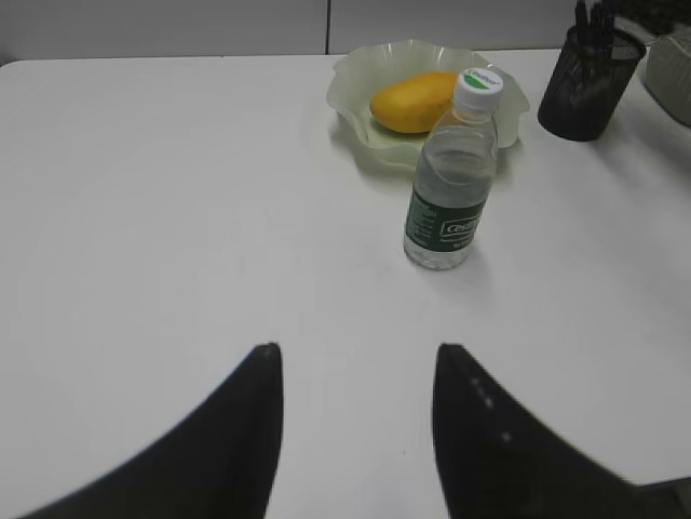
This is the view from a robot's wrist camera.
Question: Does the spot at (375,305) lie farther from the camera than the spot at (504,21)?
1: Yes 2: No
Answer: 2

Question: Check if the spot at (190,47) is closer to camera than the spot at (298,483).
1: No 2: Yes
Answer: 1

Question: The spot at (498,226) is how far from the camera?
1: 85 cm 2: 49 cm
Answer: 2

Question: So how far away from us is the spot at (583,202) in this picture?
1: 25 cm 2: 52 cm
Answer: 2

Question: Let me know the depth of the spot at (38,35).
1: 37 cm 2: 62 cm 3: 22 cm 4: 13 cm
Answer: 2

